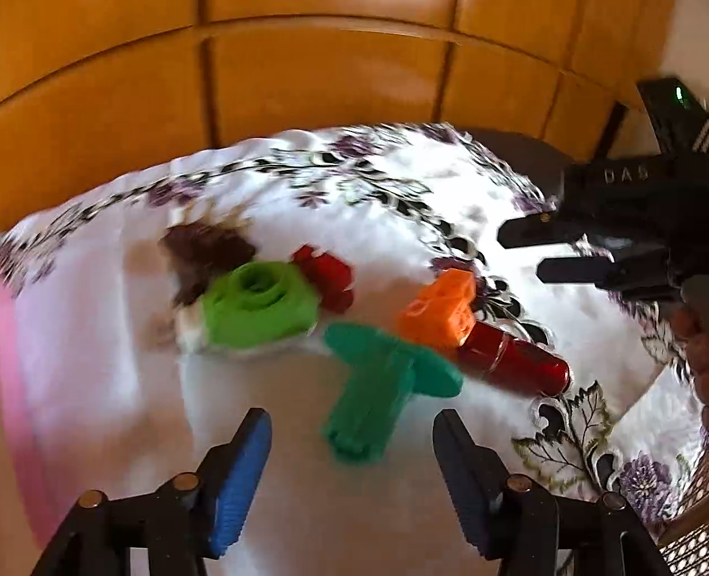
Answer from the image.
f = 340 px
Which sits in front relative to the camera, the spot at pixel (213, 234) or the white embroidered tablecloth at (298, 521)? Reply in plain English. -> That would be the white embroidered tablecloth at (298, 521).
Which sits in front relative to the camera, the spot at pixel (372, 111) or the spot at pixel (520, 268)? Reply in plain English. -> That would be the spot at pixel (520, 268).
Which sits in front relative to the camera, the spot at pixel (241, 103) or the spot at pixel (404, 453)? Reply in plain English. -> That would be the spot at pixel (404, 453).
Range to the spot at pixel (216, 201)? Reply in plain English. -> It's 29.2 centimeters away.
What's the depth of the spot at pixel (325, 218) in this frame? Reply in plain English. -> The camera is 28.8 centimeters from the spot at pixel (325, 218).
